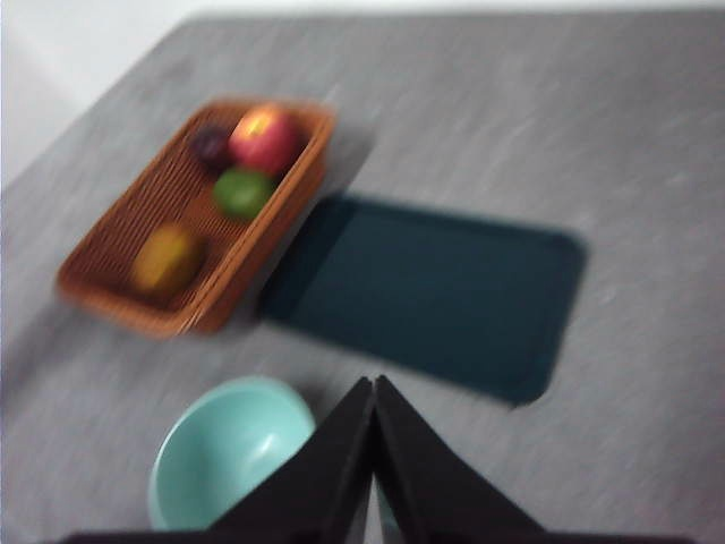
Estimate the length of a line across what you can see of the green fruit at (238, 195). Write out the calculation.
Physical size ≈ 5.2 cm
Opposite edges: (226, 213), (255, 171)
Size in pixels = √((255 - 226)² + (213 - 171)²) = 51 px
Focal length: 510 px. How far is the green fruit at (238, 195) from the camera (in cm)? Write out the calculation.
Depth = focal length · physical size / size in pixels = 510 · 5.2 / 51 = 52.0 cm
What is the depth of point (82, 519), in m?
0.413
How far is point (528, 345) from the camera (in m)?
0.391
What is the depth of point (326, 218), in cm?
52.9
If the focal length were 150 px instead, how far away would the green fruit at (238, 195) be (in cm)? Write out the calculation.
Depth = focal length · physical size / size in pixels = 150 · 5.2 / 51 = 15.3 cm
